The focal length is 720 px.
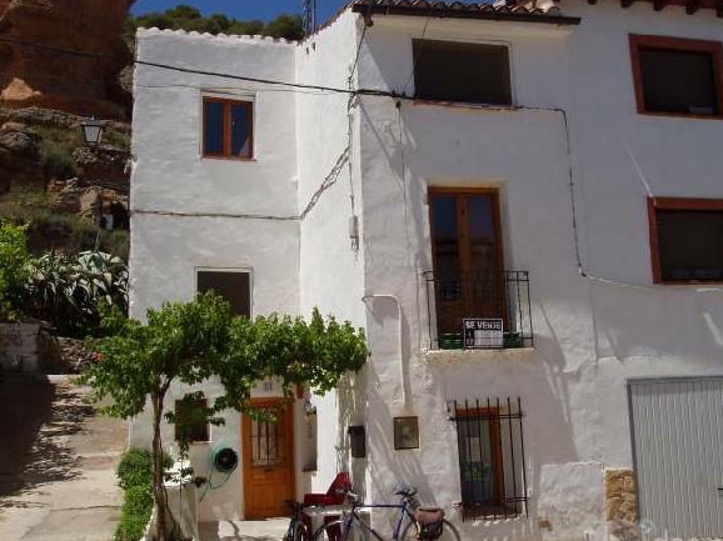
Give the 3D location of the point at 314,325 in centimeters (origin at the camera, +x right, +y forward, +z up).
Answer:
(-59, 902, -69)

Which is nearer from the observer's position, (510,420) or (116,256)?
(510,420)

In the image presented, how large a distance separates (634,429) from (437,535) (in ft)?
10.7

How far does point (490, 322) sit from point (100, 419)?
37.7 ft

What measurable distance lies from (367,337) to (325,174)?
128 inches

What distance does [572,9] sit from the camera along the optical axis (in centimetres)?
1079

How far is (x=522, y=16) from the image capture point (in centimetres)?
999

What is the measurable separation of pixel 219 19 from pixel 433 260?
176ft

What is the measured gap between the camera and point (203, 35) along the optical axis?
13.2 m

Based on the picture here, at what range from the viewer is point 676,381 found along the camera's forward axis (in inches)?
393

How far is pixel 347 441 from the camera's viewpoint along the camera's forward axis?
9.59 meters

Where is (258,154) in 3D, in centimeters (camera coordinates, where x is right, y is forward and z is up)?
(-186, 1298, 210)

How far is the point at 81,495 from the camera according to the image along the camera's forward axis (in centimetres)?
1154

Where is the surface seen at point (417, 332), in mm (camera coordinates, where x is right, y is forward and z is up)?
(712, 9180, -800)

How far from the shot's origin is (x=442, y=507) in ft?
29.1

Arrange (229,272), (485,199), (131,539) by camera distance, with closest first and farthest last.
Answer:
(131,539) < (485,199) < (229,272)

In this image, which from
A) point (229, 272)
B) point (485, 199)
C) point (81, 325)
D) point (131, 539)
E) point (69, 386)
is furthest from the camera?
point (81, 325)

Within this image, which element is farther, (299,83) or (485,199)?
(299,83)

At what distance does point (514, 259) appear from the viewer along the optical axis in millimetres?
9656

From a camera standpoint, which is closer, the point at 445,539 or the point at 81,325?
the point at 445,539

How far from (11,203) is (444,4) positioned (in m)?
33.2

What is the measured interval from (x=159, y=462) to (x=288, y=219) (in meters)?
5.42

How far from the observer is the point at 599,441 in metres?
9.51
